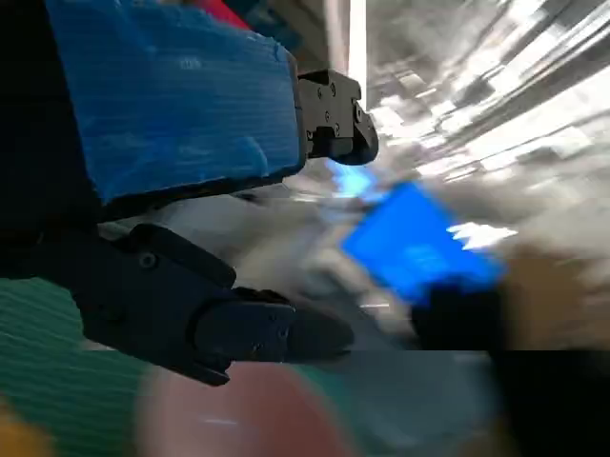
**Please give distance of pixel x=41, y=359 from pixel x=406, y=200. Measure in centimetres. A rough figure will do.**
117

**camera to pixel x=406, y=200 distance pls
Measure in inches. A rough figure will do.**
51

